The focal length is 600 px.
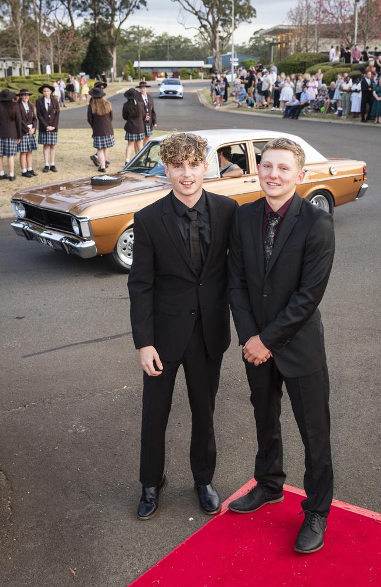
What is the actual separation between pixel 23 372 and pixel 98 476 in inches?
66.5

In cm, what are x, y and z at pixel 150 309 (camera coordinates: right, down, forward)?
(-21, 8, 312)

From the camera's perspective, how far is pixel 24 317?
6258mm

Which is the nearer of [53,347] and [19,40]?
[53,347]

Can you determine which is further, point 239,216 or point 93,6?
point 93,6

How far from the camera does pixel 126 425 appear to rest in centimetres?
423

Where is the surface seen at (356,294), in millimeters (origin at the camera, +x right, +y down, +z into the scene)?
(1855, 16, 6738)

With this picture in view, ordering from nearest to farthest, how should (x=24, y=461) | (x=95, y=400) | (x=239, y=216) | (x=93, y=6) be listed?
(x=239, y=216)
(x=24, y=461)
(x=95, y=400)
(x=93, y=6)

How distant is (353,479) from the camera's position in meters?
3.60

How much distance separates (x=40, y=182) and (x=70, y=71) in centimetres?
5243

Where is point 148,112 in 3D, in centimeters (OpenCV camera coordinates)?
(-103, -437, 1462)

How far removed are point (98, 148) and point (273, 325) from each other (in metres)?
11.9

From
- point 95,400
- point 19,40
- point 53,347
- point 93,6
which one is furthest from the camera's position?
point 93,6

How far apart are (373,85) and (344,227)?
15.1 m

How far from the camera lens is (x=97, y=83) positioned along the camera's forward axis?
1315cm

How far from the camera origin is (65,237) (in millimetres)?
7223

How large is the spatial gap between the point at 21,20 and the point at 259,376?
1954 inches

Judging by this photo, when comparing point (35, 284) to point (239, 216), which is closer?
point (239, 216)

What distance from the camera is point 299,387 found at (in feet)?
9.70

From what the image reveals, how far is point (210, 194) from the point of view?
10.1 feet

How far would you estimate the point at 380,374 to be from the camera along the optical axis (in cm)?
489

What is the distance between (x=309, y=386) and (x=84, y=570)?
1.41 m

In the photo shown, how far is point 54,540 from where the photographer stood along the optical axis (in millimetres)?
3145
